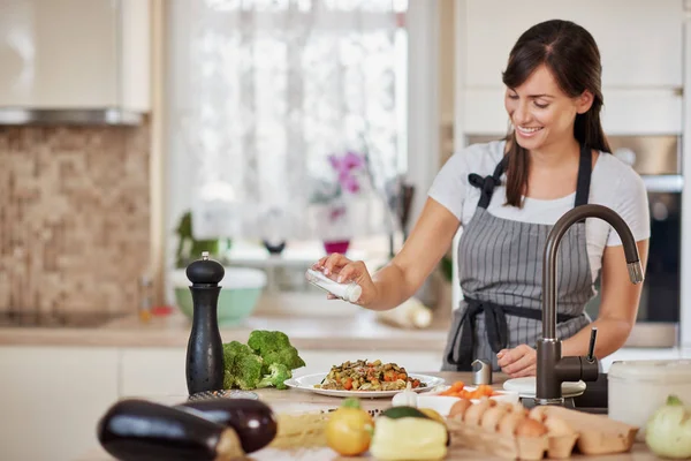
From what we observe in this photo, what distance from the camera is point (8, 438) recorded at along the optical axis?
3.61 meters

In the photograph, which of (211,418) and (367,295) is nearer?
(211,418)

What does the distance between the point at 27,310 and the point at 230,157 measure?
1.07 metres

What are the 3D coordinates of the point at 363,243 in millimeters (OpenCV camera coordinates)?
(77, 57, 4352)

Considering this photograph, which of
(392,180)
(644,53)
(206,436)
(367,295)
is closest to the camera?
(206,436)

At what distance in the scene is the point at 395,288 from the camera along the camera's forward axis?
94.9 inches

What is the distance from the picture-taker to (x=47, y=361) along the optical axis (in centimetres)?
358

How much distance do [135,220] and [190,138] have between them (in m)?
0.43

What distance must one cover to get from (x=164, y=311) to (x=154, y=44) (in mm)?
1082

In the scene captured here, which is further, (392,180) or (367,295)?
(392,180)

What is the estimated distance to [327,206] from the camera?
4.02m

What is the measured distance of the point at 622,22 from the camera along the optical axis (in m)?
3.45

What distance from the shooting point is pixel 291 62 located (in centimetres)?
402

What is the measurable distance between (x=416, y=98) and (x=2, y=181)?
175 centimetres

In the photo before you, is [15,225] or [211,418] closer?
[211,418]

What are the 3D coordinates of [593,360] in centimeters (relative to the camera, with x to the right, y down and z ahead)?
(43, 23, 177)

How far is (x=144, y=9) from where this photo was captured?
13.1 feet

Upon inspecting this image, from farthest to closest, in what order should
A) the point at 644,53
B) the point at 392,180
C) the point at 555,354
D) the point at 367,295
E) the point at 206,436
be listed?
the point at 392,180 → the point at 644,53 → the point at 367,295 → the point at 555,354 → the point at 206,436

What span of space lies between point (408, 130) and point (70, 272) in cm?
151

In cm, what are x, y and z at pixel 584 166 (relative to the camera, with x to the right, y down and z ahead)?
(58, -16, 248)

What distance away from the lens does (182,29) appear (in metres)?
4.09

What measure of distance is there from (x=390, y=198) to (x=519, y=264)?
65.7 inches

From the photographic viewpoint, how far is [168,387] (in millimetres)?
3533
